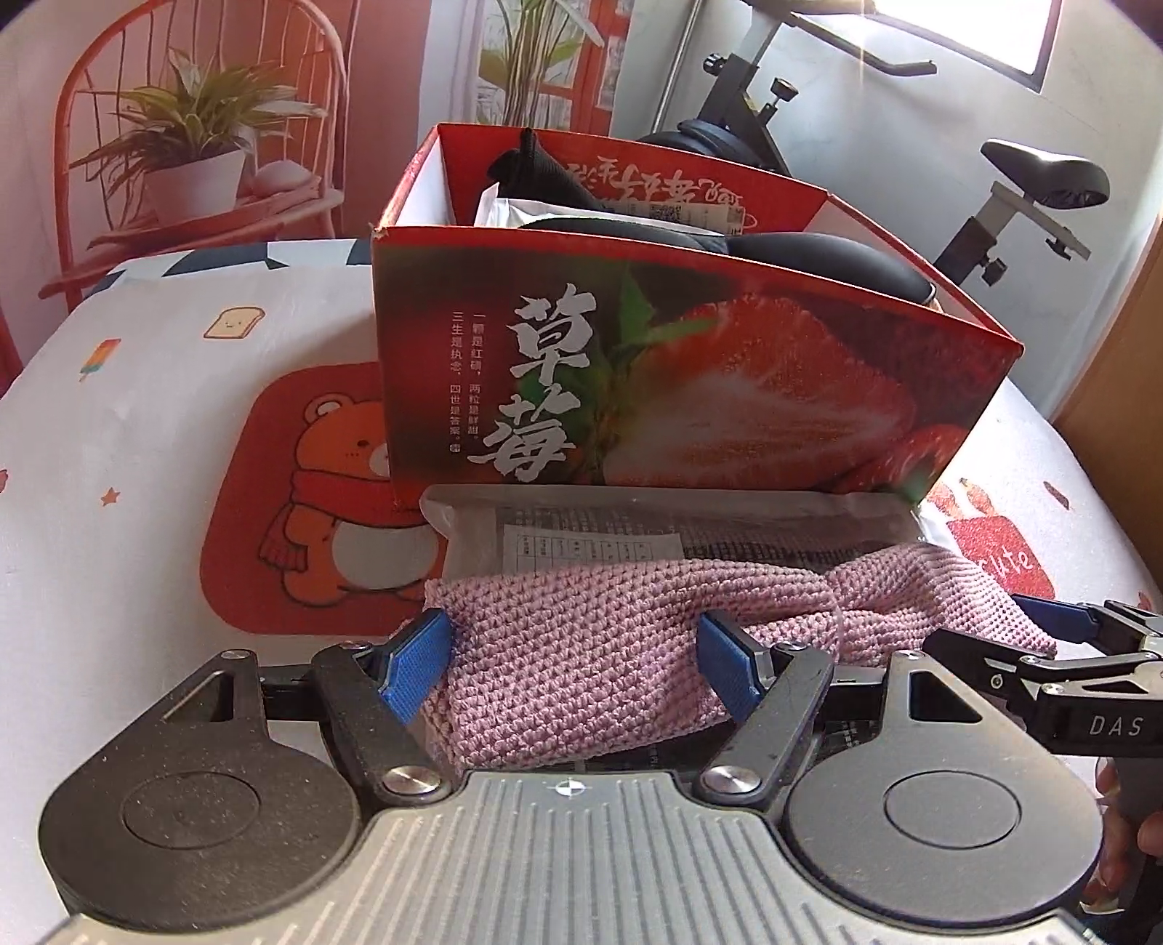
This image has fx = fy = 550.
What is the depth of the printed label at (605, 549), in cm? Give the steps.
Actual size ≈ 7.4 cm
Opposite edges: (503, 549), (682, 549)
Apparent size = 682 - 503 = 179 px
Distance from the camera = focal length × actual size / apparent size = 550 × 7.4 / 179 = 22.7 cm
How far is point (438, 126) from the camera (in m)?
0.297
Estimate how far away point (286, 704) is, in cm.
8.9
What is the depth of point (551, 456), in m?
0.225
